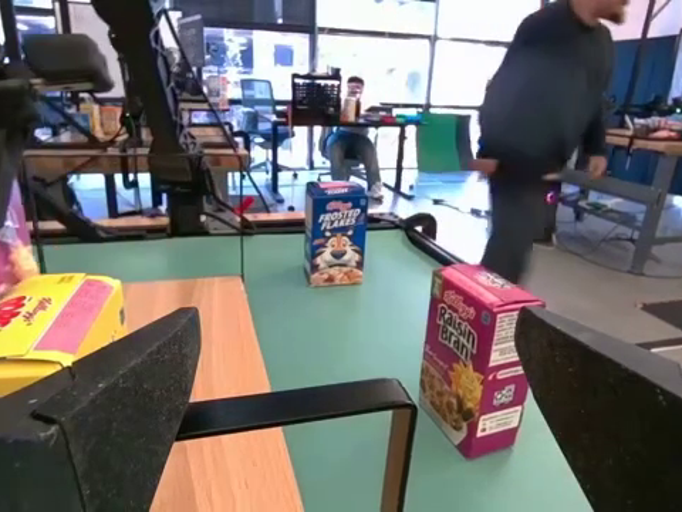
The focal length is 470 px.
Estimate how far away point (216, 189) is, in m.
0.769
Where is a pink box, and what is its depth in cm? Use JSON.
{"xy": [472, 374], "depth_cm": 31.7}
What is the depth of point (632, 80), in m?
4.031
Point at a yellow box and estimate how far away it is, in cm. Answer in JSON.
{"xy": [58, 319], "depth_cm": 15.5}
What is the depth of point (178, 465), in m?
0.248
